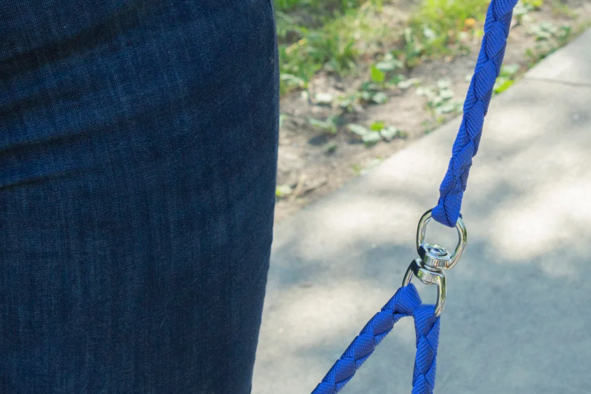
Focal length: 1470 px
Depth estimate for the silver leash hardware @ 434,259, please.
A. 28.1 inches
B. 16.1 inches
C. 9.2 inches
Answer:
A.
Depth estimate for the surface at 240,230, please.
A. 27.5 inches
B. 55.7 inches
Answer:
A.
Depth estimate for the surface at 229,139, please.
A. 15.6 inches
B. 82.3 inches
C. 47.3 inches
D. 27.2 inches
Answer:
D.
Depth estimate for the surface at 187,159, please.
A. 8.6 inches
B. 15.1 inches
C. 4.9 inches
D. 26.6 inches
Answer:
D.
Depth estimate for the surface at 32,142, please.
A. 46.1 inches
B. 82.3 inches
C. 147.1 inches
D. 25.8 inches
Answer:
D.
